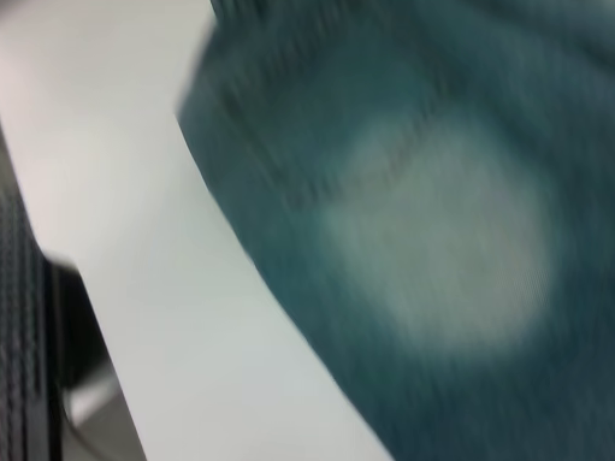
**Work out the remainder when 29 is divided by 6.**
The remainder is 5.

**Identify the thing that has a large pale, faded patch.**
It looks like a denim garment with a pocket.

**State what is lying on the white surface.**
A blue-green piece of clothing is lying on the white surface.

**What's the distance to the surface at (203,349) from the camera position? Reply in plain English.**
It's roughly 0.406 metres from the lens.

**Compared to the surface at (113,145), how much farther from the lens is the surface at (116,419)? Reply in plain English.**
Estimated 0.171 metres.

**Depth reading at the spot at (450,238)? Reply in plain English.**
The camera is 0.351 metres from the spot at (450,238).

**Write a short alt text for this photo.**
A blurry close-up of faded blue-green clothing spread on a white tabletop, with a dark textured object at the left edge.

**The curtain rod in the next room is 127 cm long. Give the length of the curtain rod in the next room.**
The curtain rod is 127 cm long.

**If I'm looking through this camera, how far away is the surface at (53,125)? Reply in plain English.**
0.619 metres or so.

